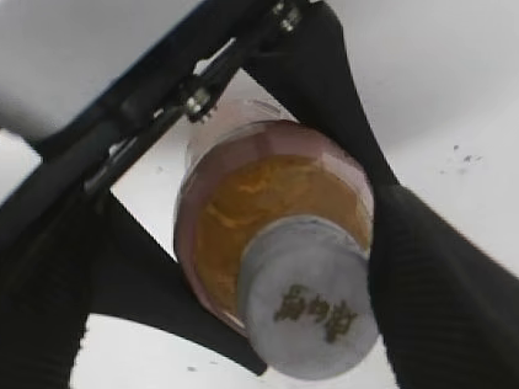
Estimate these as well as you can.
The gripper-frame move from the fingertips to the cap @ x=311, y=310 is 0.6 inches to the right, 0.5 inches down and 0.3 inches back.
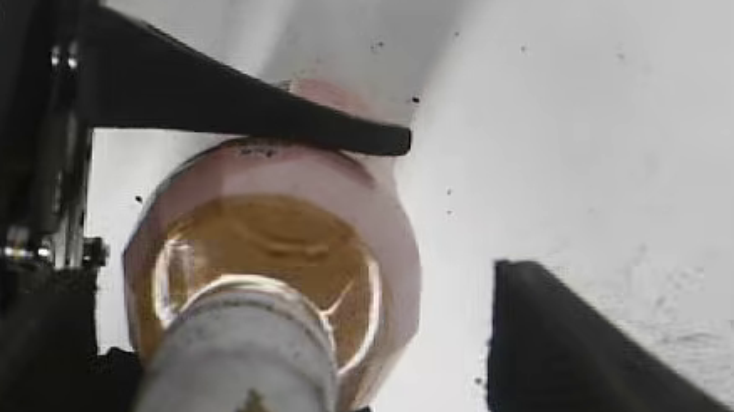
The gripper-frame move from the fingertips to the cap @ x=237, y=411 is 0.4 inches to the left, 0.4 inches down and 0.3 inches back.
